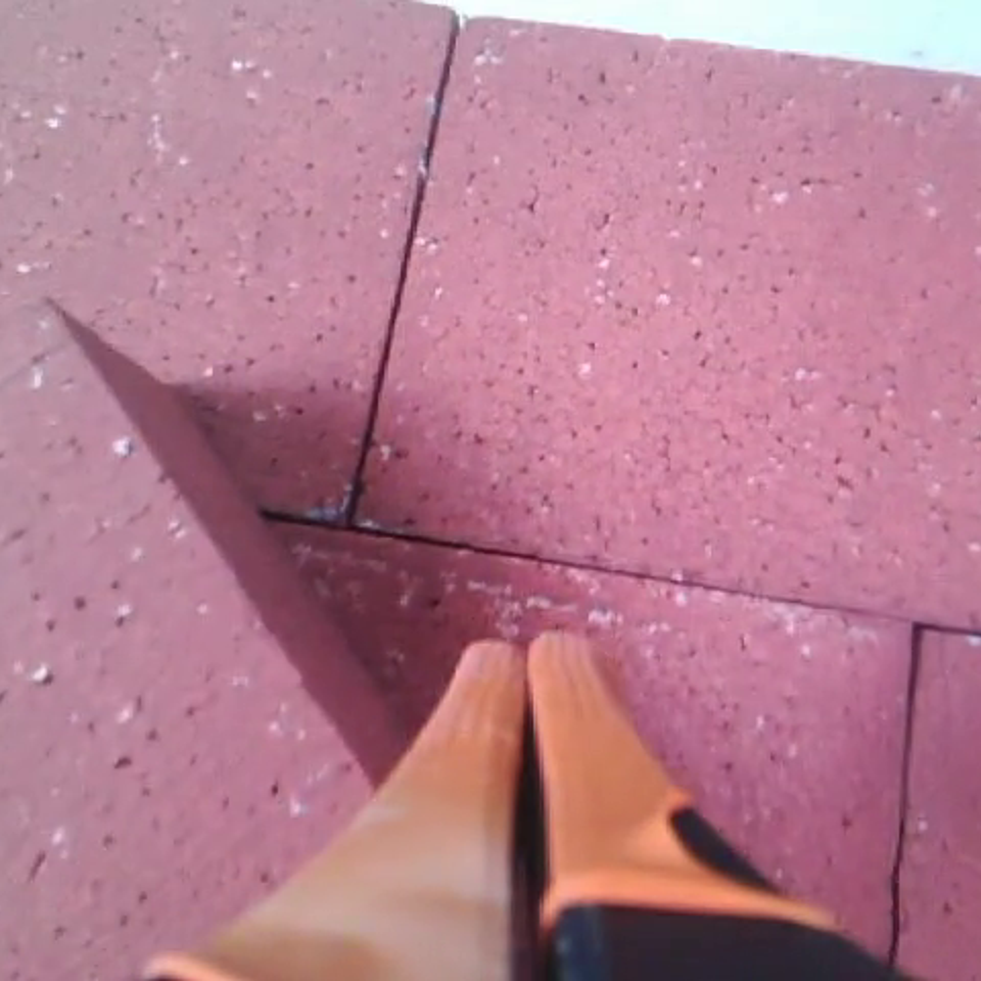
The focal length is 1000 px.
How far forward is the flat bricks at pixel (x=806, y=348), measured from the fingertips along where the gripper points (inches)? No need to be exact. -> 4 inches.
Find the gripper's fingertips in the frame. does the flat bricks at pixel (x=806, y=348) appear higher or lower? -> In the frame, the flat bricks at pixel (x=806, y=348) appears higher than the gripper's fingertips.
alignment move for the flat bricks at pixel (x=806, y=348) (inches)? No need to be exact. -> 2 inches right, 1 inch up.
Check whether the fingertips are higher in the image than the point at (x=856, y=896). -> Yes.
